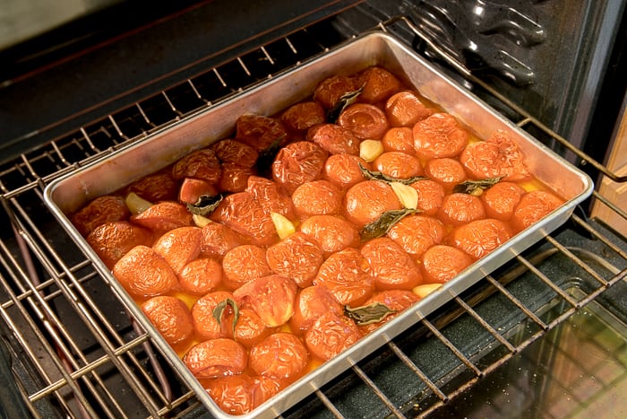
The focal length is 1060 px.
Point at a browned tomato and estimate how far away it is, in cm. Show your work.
Position in the image: (495, 159)
Edge pixels: (461, 153), (526, 166)
Apparent size = sqrt((526 - 461)^2 + (166 - 153)^2) = 66 px
Real size: about 5.4 cm
Distance from the camera = focal length * real size / apparent size = 1060 * 5.4 / 66 = 86.7 cm
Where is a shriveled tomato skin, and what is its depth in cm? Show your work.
Position in the image: (216, 358)
Edge pixels: (183, 361), (247, 355)
Apparent size = sqrt((247 - 183)^2 + (361 - 355)^2) = 64 px
Real size: about 4.6 cm
Distance from the camera = focal length * real size / apparent size = 1060 * 4.6 / 64 = 76.2 cm
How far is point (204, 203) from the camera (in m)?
0.84
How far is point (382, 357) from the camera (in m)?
0.80
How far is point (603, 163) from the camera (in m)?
0.90
